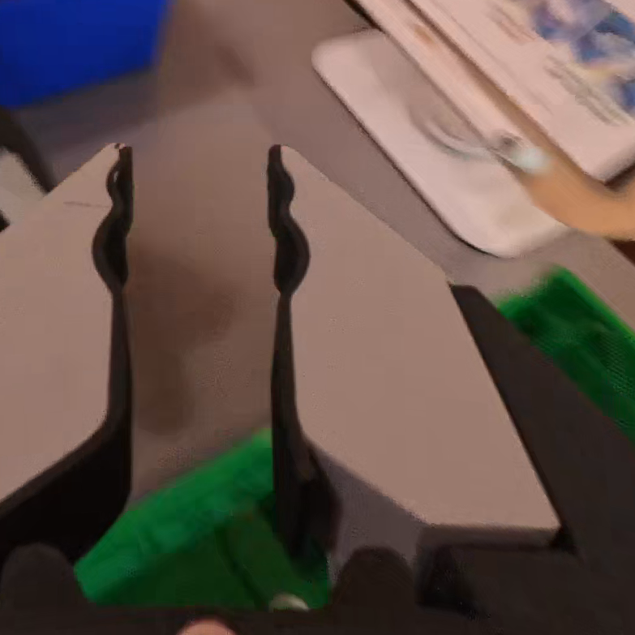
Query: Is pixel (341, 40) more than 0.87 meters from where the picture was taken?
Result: no
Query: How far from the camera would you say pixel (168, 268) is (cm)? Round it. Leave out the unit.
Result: 41
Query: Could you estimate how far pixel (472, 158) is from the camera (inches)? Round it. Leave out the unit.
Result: 20
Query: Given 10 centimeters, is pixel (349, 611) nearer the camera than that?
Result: yes
